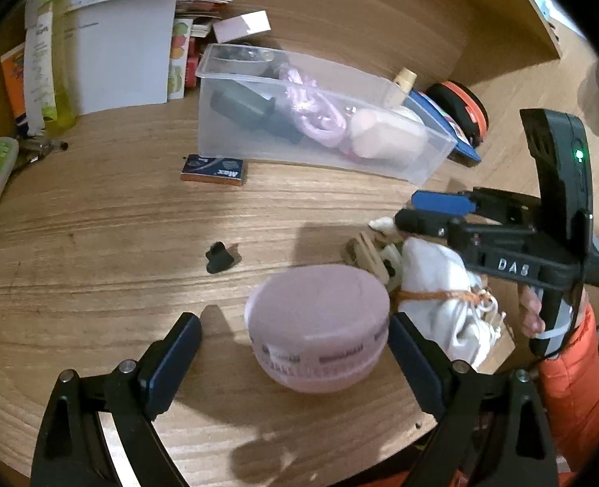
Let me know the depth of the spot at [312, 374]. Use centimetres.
8.6
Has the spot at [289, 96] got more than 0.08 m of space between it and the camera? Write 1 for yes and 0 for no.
1
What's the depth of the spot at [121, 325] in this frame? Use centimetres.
10.3
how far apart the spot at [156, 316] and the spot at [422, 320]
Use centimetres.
14.6
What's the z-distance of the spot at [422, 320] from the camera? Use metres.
0.120
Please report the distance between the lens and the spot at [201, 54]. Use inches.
9.0
